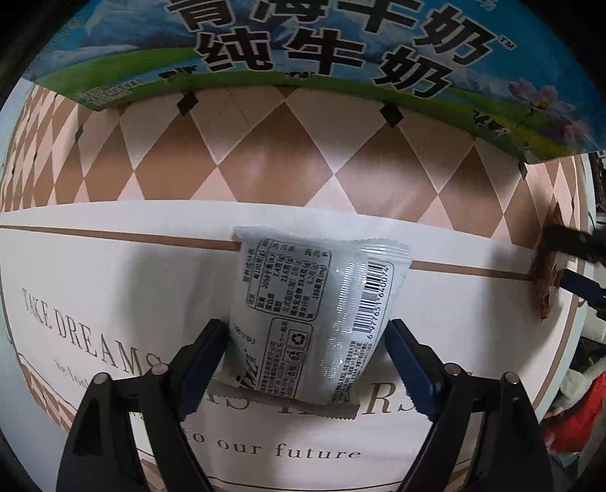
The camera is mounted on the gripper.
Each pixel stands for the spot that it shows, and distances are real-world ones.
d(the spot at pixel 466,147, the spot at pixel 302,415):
20.9 cm.
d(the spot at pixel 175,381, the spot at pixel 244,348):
4.0 cm.
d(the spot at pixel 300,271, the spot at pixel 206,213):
6.5 cm.
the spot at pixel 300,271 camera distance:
9.2 cm.
